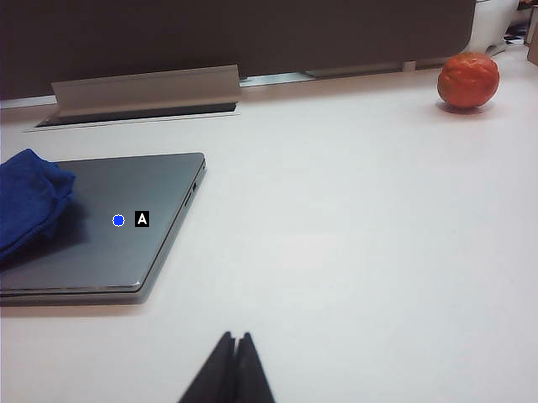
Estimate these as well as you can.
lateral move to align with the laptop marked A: left by 14.5 cm
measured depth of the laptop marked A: 36.7 cm
